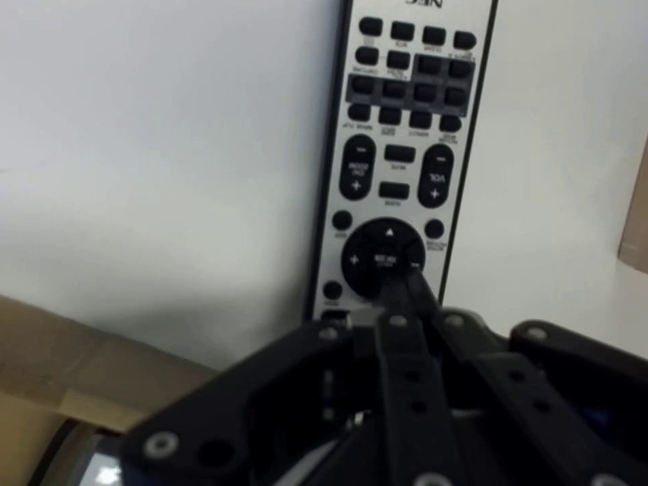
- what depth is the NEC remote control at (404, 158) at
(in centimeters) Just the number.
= 17.2
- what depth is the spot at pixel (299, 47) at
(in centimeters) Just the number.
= 17.0
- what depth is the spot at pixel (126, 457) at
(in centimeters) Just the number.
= 7.9
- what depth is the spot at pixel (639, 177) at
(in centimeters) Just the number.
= 20.7
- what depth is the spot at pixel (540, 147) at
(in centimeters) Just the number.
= 19.7
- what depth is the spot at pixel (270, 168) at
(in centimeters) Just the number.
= 17.8
